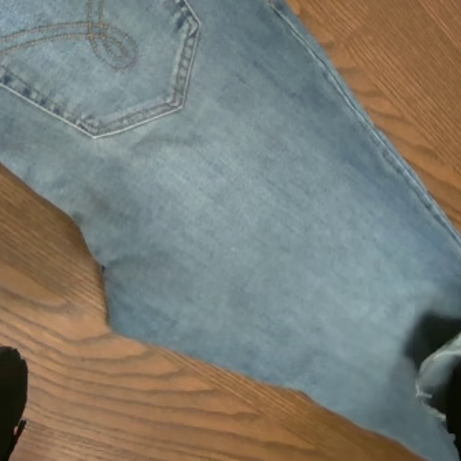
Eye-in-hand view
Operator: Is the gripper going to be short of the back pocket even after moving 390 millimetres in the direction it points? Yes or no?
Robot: No
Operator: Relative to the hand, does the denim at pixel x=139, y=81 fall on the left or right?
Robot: Left
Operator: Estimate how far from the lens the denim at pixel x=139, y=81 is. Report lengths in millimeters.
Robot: Around 310 millimetres
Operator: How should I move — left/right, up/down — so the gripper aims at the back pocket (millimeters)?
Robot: 107 millimetres to the left, 51 millimetres up
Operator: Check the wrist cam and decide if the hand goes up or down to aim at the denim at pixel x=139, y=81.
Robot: Up
